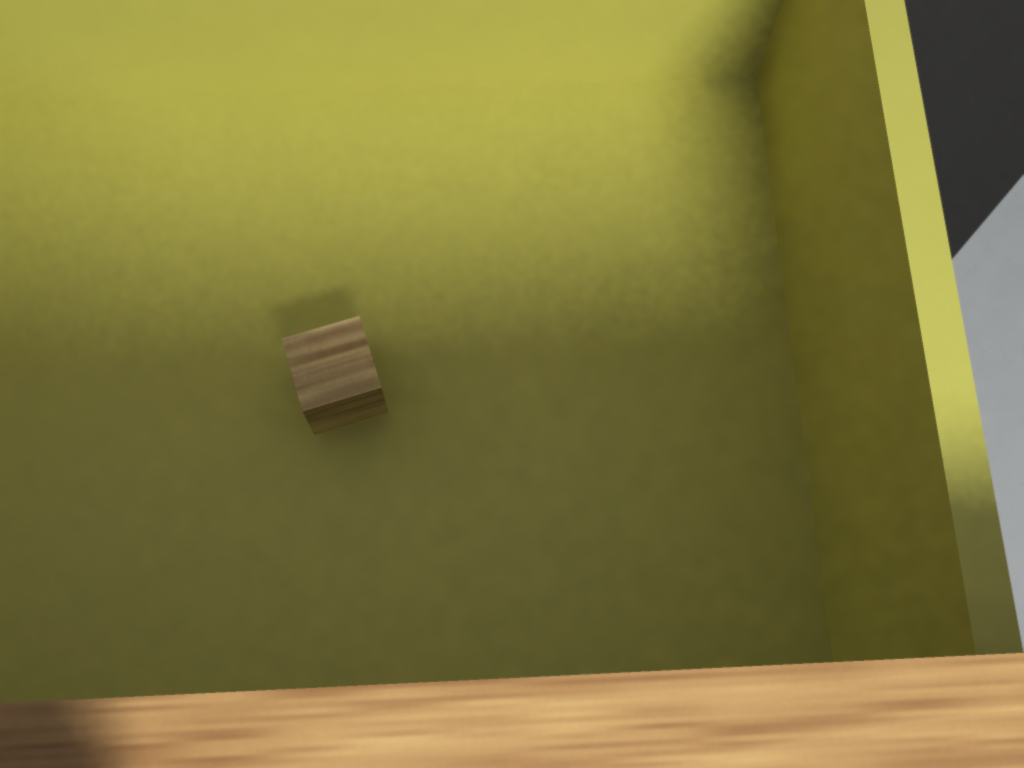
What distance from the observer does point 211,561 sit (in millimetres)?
291

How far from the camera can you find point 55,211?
1.053 ft

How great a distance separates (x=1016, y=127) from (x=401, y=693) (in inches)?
25.86

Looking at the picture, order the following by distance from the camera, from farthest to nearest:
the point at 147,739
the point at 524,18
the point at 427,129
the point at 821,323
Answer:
the point at 427,129 > the point at 524,18 > the point at 821,323 > the point at 147,739

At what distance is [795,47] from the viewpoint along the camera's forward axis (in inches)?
11.60

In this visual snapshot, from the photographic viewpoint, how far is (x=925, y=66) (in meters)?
0.684

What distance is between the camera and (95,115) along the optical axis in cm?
33.0

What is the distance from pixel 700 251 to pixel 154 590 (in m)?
0.162

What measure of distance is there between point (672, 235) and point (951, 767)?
0.184 m

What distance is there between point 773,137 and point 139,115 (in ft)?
0.563

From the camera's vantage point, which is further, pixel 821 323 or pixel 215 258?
pixel 215 258

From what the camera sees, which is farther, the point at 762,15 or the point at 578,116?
the point at 578,116

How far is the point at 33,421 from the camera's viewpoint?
0.302 meters

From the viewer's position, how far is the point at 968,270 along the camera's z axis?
1.606 metres

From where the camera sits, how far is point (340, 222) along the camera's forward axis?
1.052 feet

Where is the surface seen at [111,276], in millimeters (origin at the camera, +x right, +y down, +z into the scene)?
(-104, -28, 315)

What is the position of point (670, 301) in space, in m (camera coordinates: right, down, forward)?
(0.041, -0.021, 0.314)
